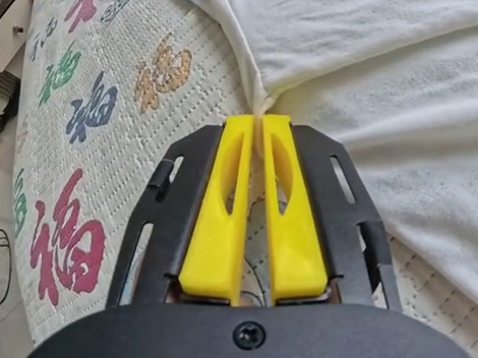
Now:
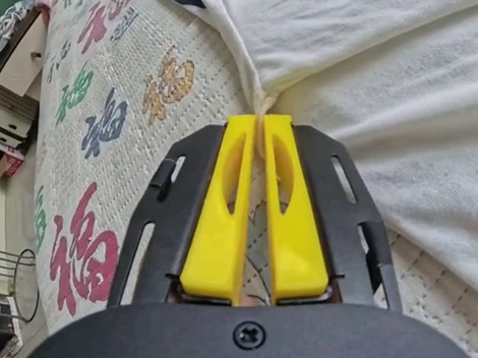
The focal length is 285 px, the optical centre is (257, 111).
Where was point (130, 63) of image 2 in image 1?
[122, 47]
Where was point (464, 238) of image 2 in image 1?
[454, 244]
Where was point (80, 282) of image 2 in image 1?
[64, 271]
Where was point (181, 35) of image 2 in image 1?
[178, 22]
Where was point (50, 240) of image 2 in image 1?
[31, 226]
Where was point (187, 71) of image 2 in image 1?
[184, 61]
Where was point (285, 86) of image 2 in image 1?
[287, 88]
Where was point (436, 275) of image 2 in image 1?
[426, 277]
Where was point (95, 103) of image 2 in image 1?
[81, 85]
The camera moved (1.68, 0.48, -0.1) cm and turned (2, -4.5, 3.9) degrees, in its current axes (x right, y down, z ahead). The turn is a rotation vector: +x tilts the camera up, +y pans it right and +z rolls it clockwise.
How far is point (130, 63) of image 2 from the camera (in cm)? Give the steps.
In image 1: (122, 47)
Lens distortion: too large to triangulate
Depth ≈ 36.2 cm
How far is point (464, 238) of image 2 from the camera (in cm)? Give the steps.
In image 1: (454, 244)
Lens distortion: too large to triangulate
Depth ≈ 11.2 cm
